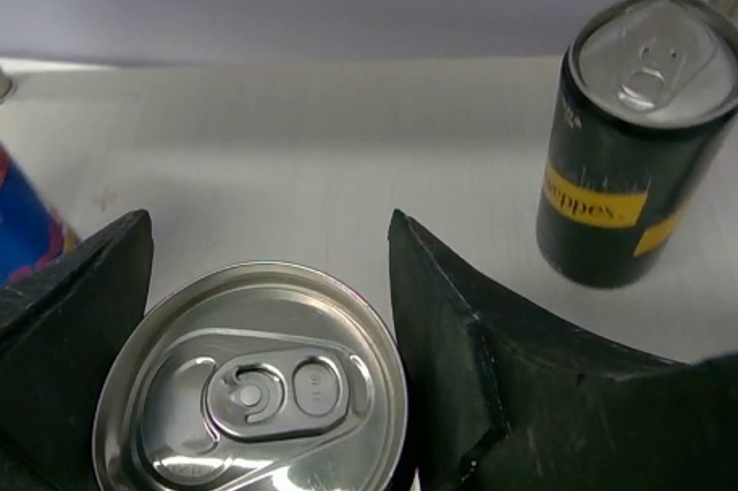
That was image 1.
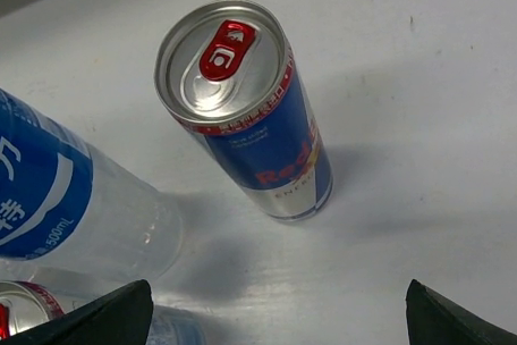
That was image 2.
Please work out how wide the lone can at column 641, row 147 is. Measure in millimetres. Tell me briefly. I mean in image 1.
About 57mm.
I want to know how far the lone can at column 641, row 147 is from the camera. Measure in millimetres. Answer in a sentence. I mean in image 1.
I'd estimate 202mm.
